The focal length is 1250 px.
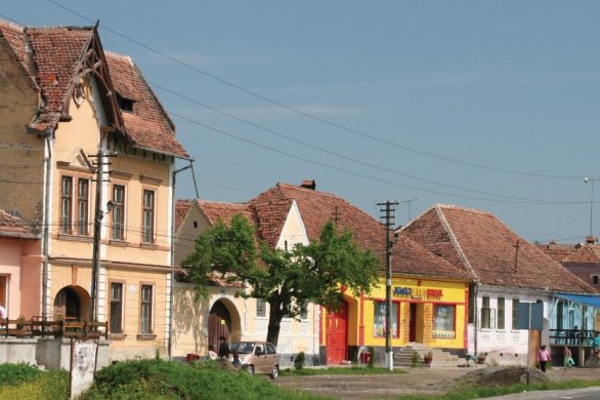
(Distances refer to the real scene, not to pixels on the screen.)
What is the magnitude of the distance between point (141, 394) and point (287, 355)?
98.9 feet

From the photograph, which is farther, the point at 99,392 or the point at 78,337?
the point at 78,337

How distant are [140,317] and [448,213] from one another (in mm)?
29508

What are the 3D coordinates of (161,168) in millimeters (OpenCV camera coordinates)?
(-4953, -1113, 45123)

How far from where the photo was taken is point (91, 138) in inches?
1643

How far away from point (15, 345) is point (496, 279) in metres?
39.0

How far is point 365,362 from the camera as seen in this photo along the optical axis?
2230 inches

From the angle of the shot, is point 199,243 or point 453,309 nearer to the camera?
point 199,243

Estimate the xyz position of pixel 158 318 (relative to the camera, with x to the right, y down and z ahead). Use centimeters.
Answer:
(-509, 425, 4519)

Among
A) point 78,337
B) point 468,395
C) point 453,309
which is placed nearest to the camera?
point 78,337

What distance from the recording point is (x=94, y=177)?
41.8 metres

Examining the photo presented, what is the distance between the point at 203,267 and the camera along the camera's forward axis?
4686 cm

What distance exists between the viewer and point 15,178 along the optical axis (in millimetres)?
40134

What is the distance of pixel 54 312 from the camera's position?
131ft

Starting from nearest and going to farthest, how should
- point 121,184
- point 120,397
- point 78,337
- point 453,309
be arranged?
point 120,397, point 78,337, point 121,184, point 453,309

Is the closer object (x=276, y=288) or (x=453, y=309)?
(x=276, y=288)

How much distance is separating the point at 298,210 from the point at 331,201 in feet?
23.1

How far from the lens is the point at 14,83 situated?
40.5 metres

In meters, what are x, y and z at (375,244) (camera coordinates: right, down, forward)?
(3.65, 2.16, 60.61)

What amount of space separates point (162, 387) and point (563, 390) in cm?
2097

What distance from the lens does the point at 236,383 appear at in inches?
988

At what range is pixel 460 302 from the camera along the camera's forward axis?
6309 centimetres

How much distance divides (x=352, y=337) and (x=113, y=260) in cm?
1792
